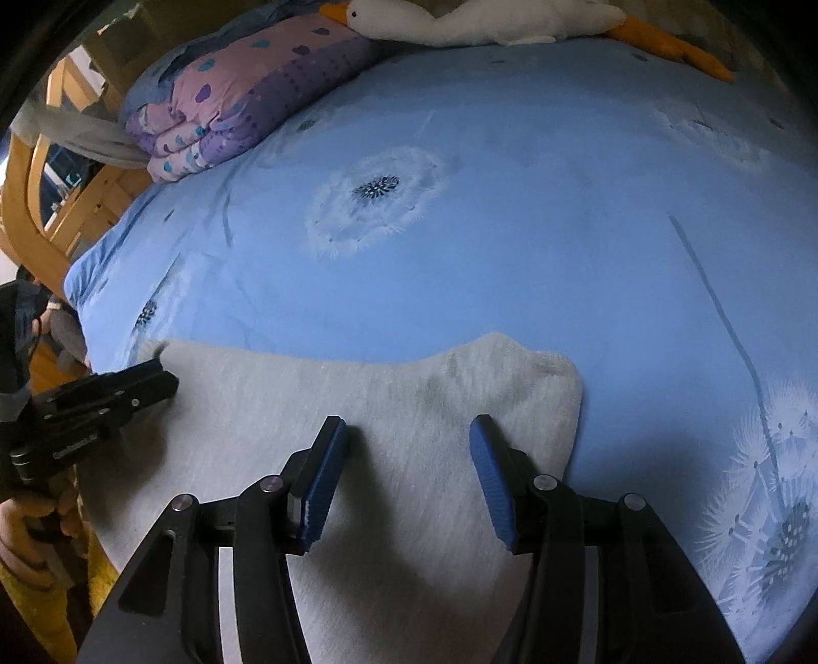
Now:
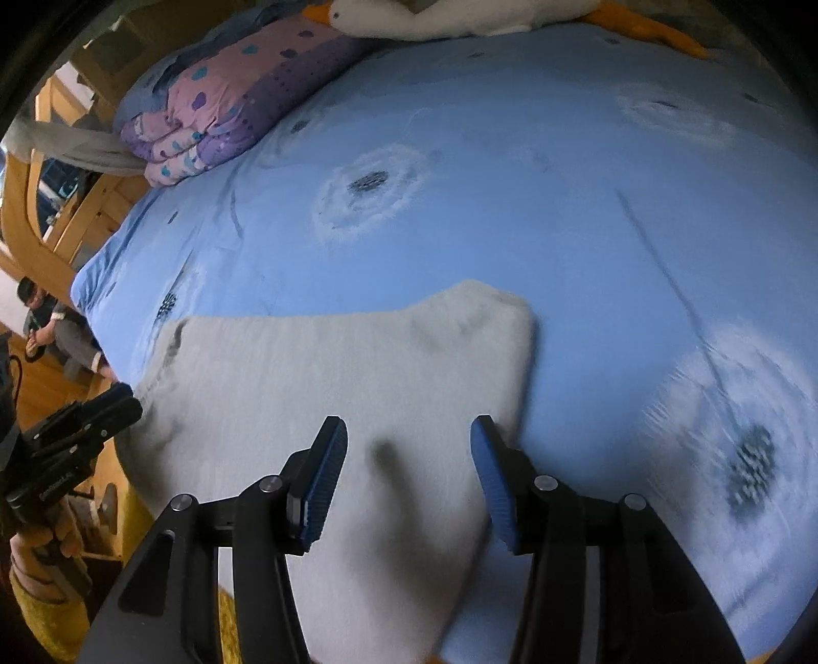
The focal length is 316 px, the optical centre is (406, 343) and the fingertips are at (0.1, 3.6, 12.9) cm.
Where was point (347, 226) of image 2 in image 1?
[346, 239]
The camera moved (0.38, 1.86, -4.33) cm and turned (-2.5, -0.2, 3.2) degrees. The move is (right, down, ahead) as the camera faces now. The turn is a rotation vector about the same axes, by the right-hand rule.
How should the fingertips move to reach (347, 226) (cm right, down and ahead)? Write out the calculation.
Match in image 1: (346, 239)
Lens distortion: small
Without the rotation = (346, 239) rotated by (2.5, 0.2, -3.2) degrees = (340, 227)
Disparity in x = 340 − 347 = -7 px, too small to triangulate
Depth by eye ≈ 25.7 cm
Right of the camera ≈ -5.1 cm
Down from the camera ≈ -10.1 cm
Offset = (right, down, depth) − fingertips = (-5.1, -10.1, 25.7) − (0.1, 3.6, 12.9) = (-5.2, -13.7, 12.8) cm
Between the fingers? no
